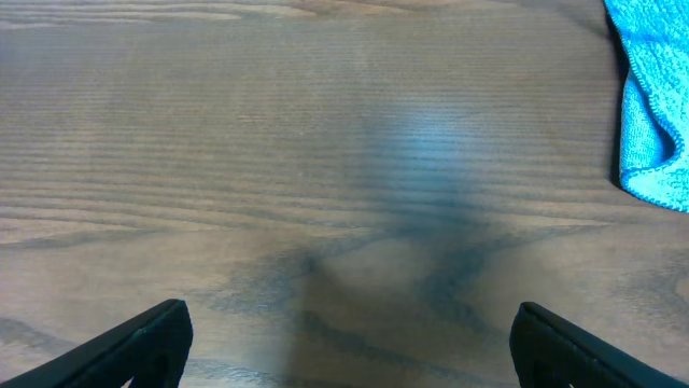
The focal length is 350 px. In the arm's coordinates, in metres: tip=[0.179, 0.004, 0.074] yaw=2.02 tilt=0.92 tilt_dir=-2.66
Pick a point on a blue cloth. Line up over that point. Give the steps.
Blue cloth: pixel (651, 21)
Where the gripper would land: (351, 340)
Gap right in the image ~ 0.213 m
Gap up in the image ~ 0.208 m
Image right, in the arm's axes = (cos(yaw), sin(yaw)) = (cos(2.02), sin(2.02)) = (-0.434, 0.901)
Image up, in the arm's axes = (-sin(yaw), cos(yaw)) = (-0.901, -0.434)
Move = gap right * image right + gap up * image up = 0.213 * (-0.434, 0.901) + 0.208 * (-0.901, -0.434) = (-0.280, 0.102) m
Target = tip + move = (0.179, 0.004) + (-0.280, 0.102) = (-0.101, 0.106) m
Length of the move = sqrt((-0.280)**2 + 0.102**2) = 0.298 m
Lined up before moving (within 0.02 m)? 0.298 >= 0.02, so no
